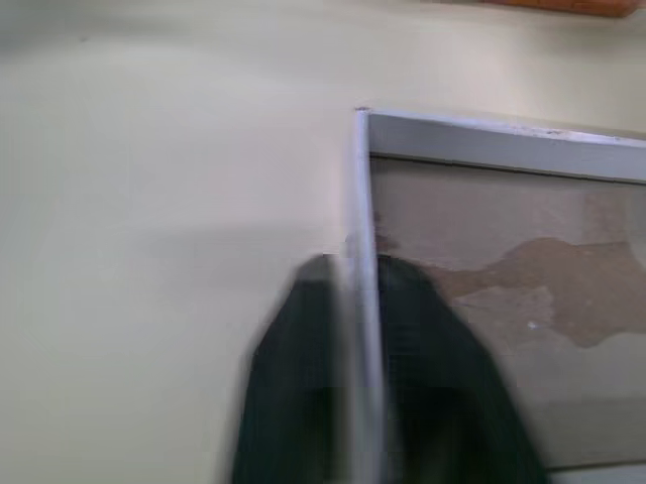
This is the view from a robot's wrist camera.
pixel 446,218 camera depth	11.4 cm.
greater camera distance (pixel 372,325, pixel 628,244)	Pixel 628,244.
pixel 500,310 z-depth	10.7 cm.
camera range to pixel 487,279	10.9 cm.
pixel 438,179 camera depth	11.7 cm.
estimated depth of pixel 597,363	10.7 cm.
dist pixel 372,325 to pixel 438,179	5.9 cm.
